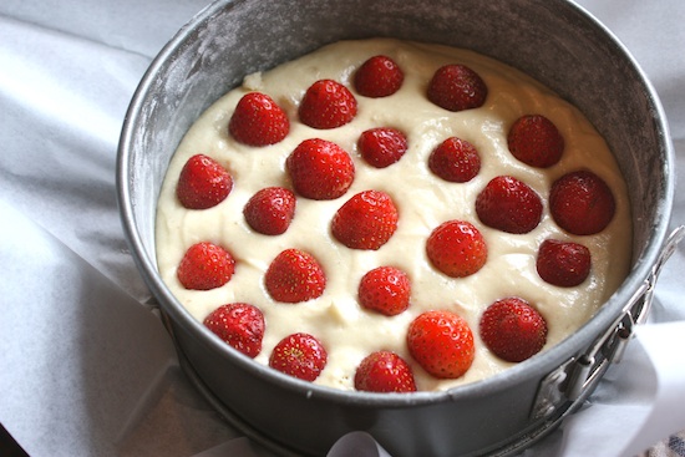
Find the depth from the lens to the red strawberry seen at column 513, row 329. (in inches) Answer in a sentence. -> From where the picture was taken, the red strawberry seen at column 513, row 329 is about 24.7 inches away.
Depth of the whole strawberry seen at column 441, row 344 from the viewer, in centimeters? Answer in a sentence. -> The z-distance from the camera to the whole strawberry seen at column 441, row 344 is 61.7 centimeters.
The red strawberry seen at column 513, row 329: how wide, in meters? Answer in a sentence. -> The real width of the red strawberry seen at column 513, row 329 is roughly 0.030 meters.
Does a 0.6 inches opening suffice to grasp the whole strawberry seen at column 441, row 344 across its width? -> No.
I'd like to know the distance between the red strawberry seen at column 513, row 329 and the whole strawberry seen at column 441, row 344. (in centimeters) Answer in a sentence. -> From the red strawberry seen at column 513, row 329 to the whole strawberry seen at column 441, row 344 it is 3.4 centimeters.
